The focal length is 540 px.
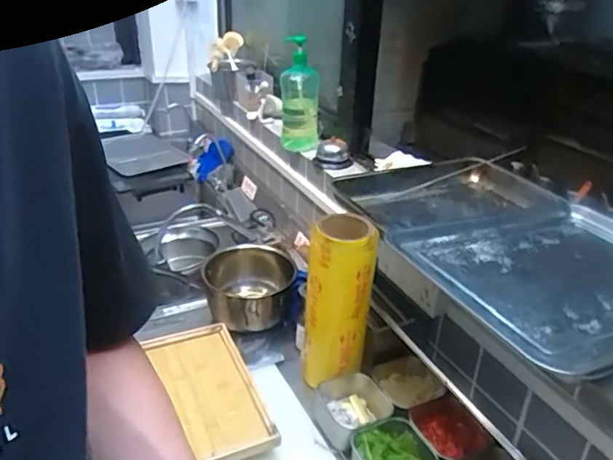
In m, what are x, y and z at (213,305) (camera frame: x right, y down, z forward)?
(-0.180, 0.146, 1.041)

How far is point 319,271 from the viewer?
823 mm

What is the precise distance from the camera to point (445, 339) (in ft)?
3.04

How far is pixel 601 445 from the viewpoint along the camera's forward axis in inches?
26.33

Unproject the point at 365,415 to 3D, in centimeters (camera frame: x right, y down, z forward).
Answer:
(9.6, 30.5, 88.2)

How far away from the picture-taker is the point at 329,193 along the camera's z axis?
124.2 cm

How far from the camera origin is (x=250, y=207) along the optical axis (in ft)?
5.11

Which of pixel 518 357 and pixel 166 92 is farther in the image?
pixel 166 92

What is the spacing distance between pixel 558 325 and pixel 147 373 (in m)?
0.47

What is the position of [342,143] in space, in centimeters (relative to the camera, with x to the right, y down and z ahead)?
(8.3, -20.1, 124.2)

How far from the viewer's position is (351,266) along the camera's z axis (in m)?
0.81

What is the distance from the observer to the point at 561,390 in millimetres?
715

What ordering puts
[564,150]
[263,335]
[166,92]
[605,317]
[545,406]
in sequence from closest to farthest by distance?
[605,317] → [545,406] → [263,335] → [166,92] → [564,150]

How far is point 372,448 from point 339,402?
0.11m

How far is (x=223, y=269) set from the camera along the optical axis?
1.08 m

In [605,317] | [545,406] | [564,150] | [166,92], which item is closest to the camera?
[605,317]

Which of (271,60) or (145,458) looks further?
(271,60)

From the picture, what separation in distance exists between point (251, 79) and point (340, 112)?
15.70 inches

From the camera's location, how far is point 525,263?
0.78 meters

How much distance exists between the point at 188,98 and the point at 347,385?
4.601 ft

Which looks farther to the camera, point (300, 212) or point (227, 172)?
point (227, 172)

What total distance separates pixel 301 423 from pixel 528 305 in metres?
0.41

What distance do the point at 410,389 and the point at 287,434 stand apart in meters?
0.24
